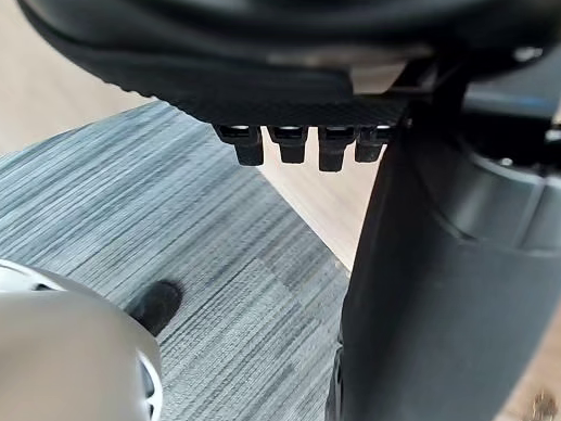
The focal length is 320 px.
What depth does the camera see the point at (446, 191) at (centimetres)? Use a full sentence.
From where the picture was taken, the point at (446, 191) is about 3.9 cm away.
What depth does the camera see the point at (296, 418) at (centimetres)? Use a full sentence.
From where the picture was taken, the point at (296, 418) is about 60.4 cm away.
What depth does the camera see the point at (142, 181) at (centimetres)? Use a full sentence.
From where the picture was taken, the point at (142, 181) is about 64.6 cm away.
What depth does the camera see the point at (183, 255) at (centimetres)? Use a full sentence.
From where the picture was taken, the point at (183, 255) is about 63.1 cm away.
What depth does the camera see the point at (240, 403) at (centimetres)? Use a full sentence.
From where the picture was taken, the point at (240, 403) is about 59.2 cm away.
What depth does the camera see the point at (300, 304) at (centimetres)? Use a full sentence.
From where the picture was taken, the point at (300, 304) is about 65.3 cm away.
